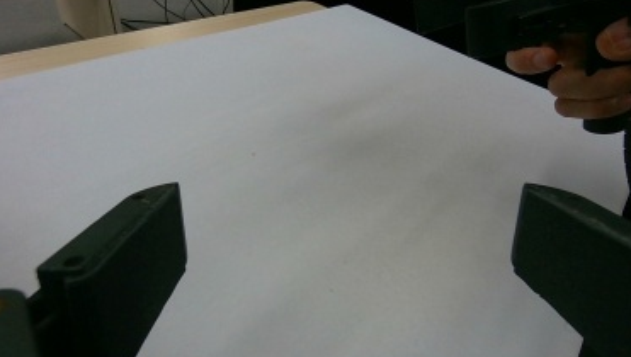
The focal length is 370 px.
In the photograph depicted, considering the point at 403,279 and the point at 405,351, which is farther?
the point at 403,279

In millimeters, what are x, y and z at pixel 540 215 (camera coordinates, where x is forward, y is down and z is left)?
(83, 8, -51)

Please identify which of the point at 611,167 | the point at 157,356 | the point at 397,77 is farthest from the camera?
the point at 397,77

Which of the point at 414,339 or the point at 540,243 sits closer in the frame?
the point at 540,243

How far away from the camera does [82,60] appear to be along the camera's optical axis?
17.36 inches

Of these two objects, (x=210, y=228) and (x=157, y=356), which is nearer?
(x=157, y=356)

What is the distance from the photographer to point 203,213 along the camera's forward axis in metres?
0.27

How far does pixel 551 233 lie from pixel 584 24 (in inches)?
5.34

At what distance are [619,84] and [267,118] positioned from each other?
28.0 centimetres

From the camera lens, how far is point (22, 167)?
0.28m

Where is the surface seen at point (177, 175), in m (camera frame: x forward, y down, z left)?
(0.297, -0.002, 0.111)

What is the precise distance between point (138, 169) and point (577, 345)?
1.100ft

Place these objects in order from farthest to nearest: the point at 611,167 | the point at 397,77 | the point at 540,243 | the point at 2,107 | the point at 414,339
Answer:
the point at 397,77, the point at 611,167, the point at 2,107, the point at 414,339, the point at 540,243

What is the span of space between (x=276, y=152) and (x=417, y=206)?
133 mm

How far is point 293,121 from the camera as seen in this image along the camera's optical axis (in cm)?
37.6

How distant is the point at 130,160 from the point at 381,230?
21.0 centimetres

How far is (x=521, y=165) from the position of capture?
370 mm

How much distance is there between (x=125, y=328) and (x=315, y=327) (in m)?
0.17

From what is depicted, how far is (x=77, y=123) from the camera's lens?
32.5 cm

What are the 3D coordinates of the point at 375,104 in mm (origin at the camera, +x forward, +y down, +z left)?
(424, -85, -68)

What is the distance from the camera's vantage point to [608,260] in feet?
0.23

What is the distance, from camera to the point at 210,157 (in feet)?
1.05

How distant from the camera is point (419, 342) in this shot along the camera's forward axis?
22.3 cm
